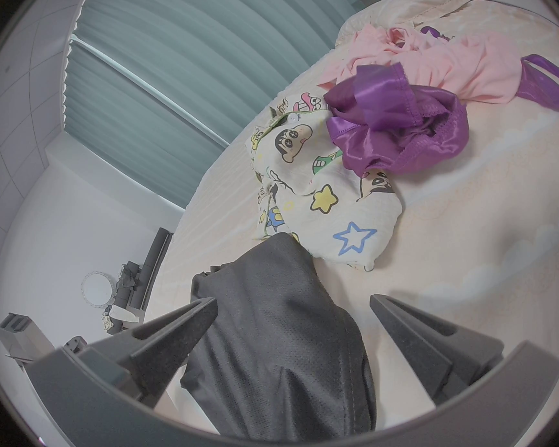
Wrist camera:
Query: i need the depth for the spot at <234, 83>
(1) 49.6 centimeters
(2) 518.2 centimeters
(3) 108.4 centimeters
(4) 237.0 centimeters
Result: (3)
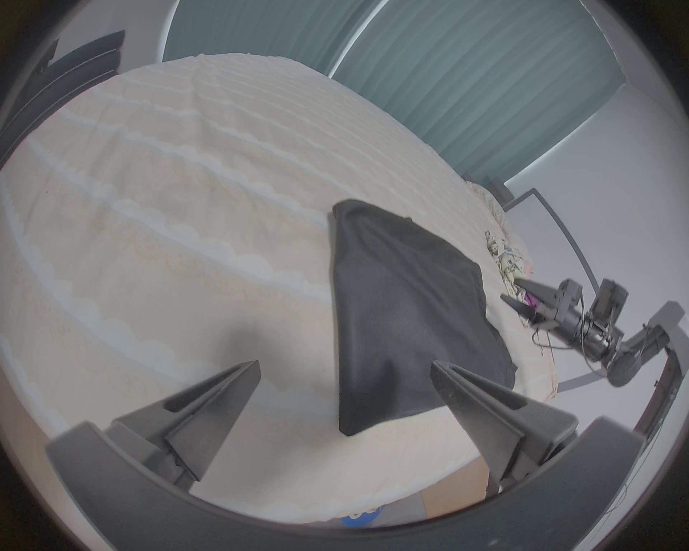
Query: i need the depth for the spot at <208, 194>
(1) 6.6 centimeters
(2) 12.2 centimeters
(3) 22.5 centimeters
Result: (2)
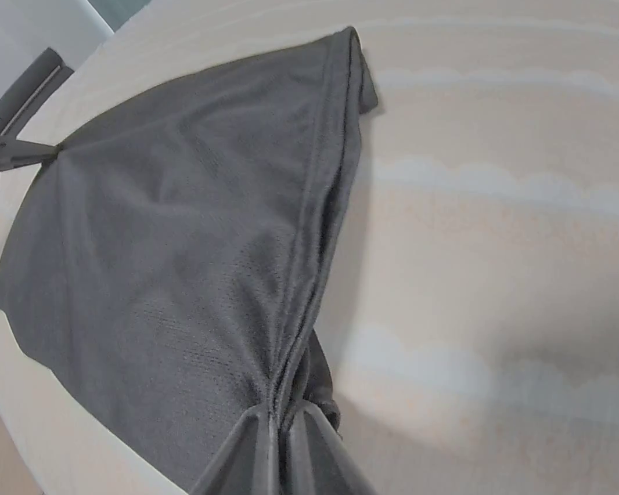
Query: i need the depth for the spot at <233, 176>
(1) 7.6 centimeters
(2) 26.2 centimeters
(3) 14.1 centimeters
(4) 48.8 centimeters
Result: (3)
